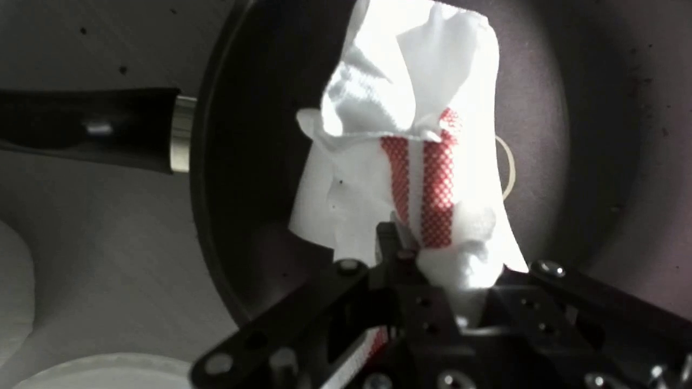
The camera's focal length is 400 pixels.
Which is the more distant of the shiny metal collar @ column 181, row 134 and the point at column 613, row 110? The point at column 613, row 110
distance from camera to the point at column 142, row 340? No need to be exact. Around 11 inches
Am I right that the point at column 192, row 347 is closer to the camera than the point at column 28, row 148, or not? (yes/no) No
